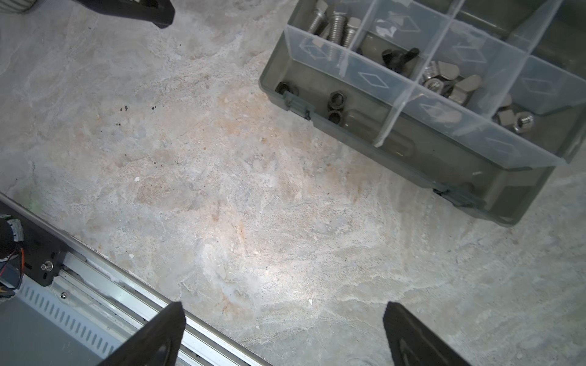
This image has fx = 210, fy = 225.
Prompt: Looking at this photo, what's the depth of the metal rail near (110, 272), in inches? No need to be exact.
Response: 13 inches from the camera.

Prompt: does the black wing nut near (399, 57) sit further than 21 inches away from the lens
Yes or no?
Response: No

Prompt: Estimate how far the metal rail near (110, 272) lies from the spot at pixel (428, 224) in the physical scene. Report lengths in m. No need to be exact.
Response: It comes to 0.46 metres.

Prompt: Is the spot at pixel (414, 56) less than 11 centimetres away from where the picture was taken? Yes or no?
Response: No

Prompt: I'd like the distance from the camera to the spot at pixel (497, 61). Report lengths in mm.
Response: 203 millimetres from the camera.

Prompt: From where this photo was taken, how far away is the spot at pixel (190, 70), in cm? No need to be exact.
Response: It's roughly 30 centimetres from the lens.

